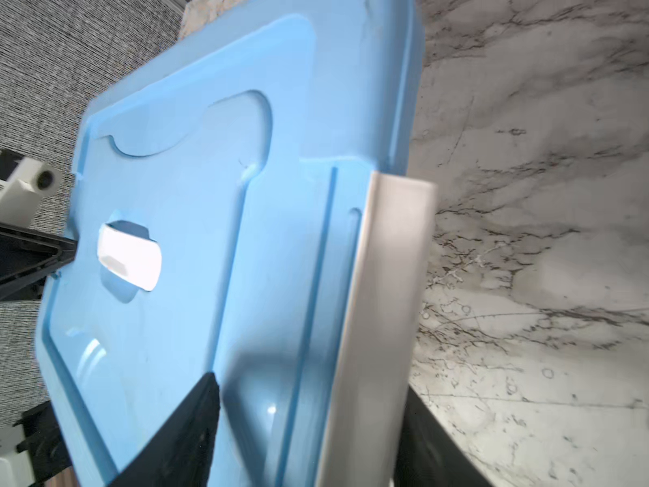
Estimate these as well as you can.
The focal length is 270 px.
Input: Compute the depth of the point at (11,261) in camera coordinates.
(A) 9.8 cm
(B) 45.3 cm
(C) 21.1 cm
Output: C
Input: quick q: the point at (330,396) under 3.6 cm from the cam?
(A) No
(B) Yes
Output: A
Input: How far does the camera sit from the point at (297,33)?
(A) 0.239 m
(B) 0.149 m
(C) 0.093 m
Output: C
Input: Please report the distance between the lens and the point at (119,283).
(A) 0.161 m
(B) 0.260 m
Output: A
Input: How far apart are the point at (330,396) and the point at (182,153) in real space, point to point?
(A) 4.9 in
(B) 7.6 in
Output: A
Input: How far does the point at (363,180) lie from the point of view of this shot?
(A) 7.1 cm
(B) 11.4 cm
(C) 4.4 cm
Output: A
